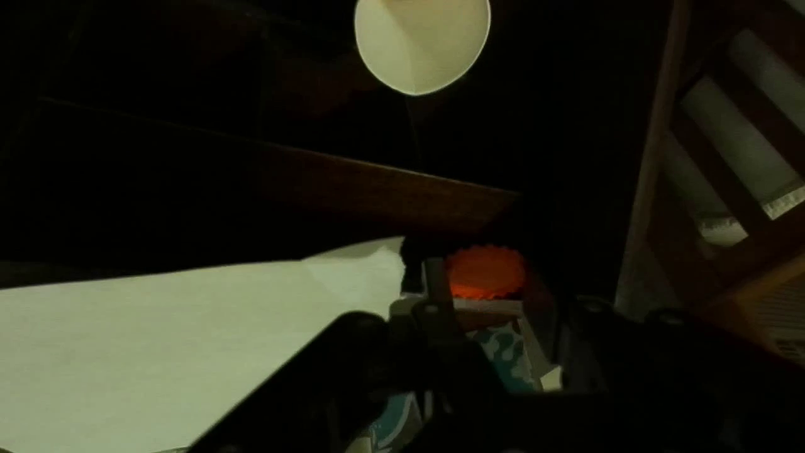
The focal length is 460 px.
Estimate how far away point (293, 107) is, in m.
0.426
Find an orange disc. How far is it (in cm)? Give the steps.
Pixel: (485, 268)
Edges: (484, 246), (487, 299)
Span in the image = √((487 − 484)² + (299 − 246)²) = 53 px
Physical span ≈ 1.9 cm
Distance from the camera = focal length × physical span / span in the image = 460 × 1.9 / 53 = 16.5 cm
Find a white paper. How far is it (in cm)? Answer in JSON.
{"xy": [135, 353], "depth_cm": 25.2}
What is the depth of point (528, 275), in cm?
16.1
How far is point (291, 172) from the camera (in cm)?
32.3
